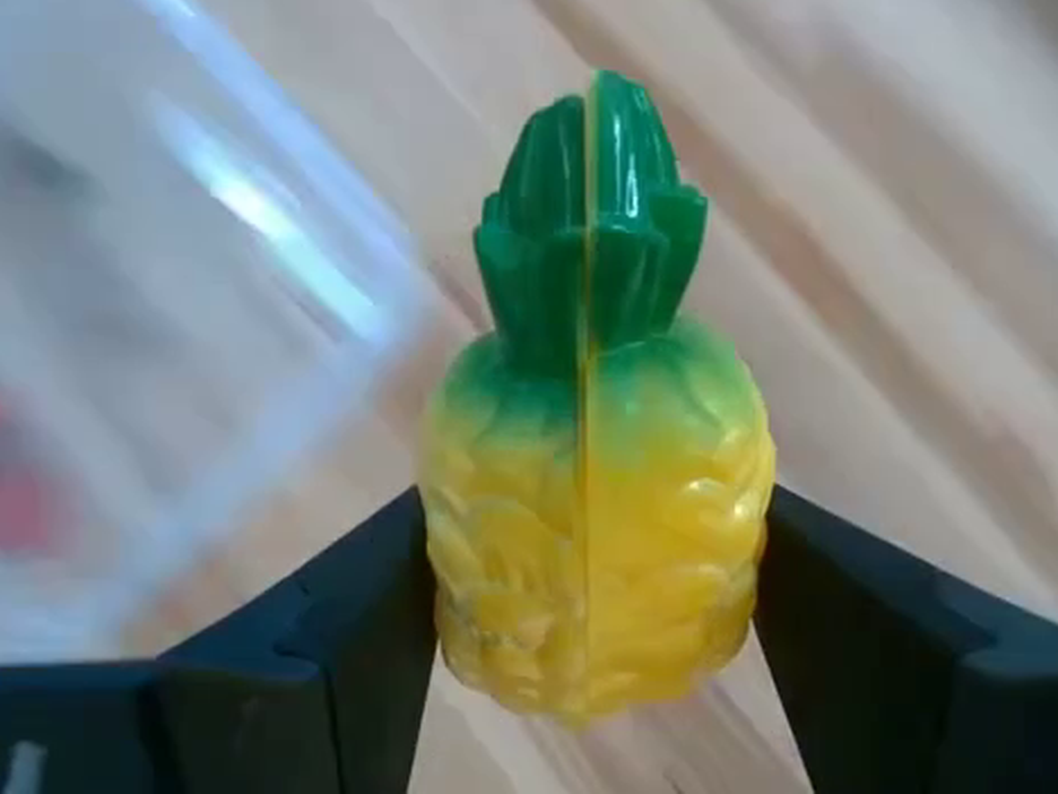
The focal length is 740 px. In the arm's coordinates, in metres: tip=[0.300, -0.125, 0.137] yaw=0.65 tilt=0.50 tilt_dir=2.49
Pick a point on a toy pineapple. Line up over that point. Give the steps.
Toy pineapple: pixel (591, 433)
Where the gripper would land: (596, 516)
Offset right in the picture ≈ 0.001 m
Offset up in the picture ≈ 0.011 m
Picture right, in the arm's axes = (cos(yaw), sin(yaw)) = (cos(0.65), sin(0.65)) = (0.796, 0.605)
Picture up, in the arm's axes = (-sin(yaw), cos(yaw)) = (-0.605, 0.796)
Move = offset right × picture right + offset up × picture up = 0.001 × (0.796, 0.605) + 0.011 × (-0.605, 0.796) = (-0.006, 0.009) m
Goal = tip + move = (0.300, -0.125) + (-0.006, 0.009) = (0.294, -0.116) m
Distance to move = √((-0.006)² + 0.009²) = 0.011 m
Lined up before moving (within 0.02 m)? 0.011 < 0.02, so yes
